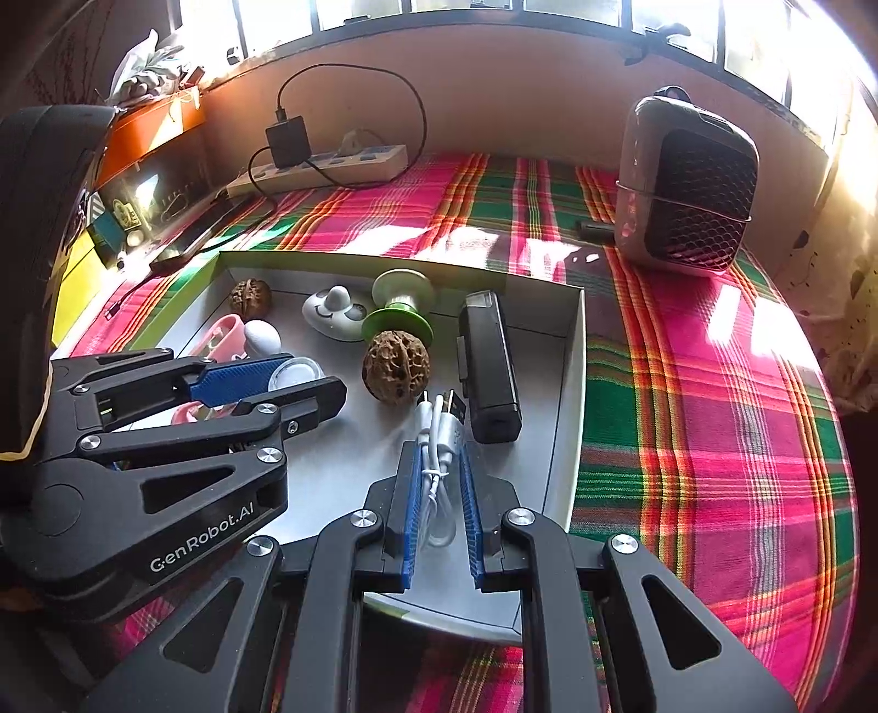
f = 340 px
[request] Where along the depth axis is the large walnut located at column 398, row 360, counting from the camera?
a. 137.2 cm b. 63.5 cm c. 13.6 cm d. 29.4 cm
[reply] c
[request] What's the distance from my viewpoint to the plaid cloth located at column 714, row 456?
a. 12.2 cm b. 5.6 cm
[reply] a
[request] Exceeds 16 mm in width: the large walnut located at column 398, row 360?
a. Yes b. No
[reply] a
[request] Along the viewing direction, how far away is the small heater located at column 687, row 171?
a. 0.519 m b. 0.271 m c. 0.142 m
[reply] c
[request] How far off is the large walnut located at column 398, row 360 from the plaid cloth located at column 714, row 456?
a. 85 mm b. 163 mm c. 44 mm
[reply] b
